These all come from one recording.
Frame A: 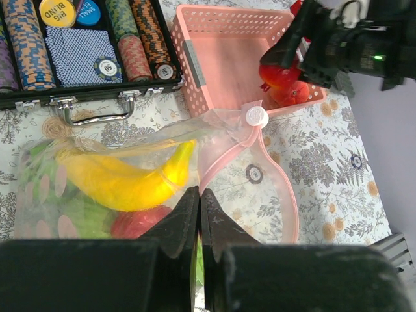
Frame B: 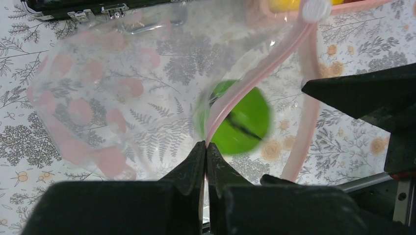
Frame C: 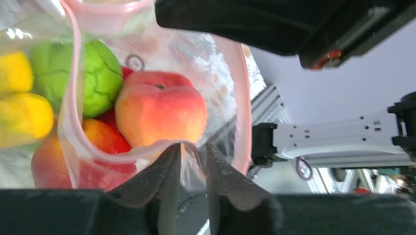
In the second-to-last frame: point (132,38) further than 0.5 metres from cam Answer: Nope
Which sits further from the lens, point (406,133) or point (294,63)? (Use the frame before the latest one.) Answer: I'd go with point (294,63).
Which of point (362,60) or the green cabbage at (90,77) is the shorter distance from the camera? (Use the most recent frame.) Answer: The green cabbage at (90,77) sits closer.
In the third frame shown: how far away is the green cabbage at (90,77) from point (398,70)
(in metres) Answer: About 0.71 metres, straight-line.
